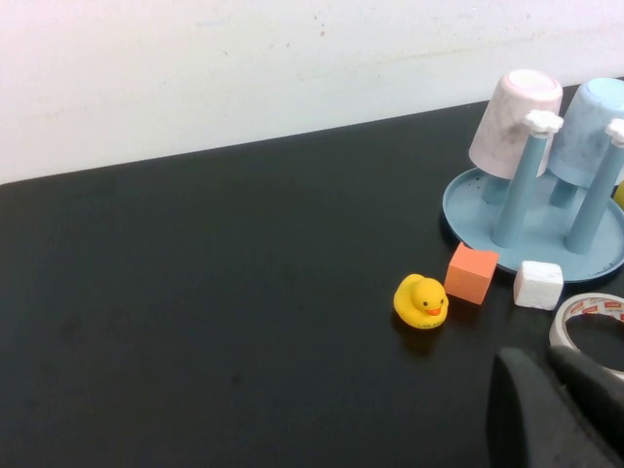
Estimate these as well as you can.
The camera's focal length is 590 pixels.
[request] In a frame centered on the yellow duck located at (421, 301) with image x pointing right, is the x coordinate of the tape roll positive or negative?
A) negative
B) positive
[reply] B
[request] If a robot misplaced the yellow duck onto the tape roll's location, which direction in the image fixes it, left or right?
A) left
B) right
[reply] A
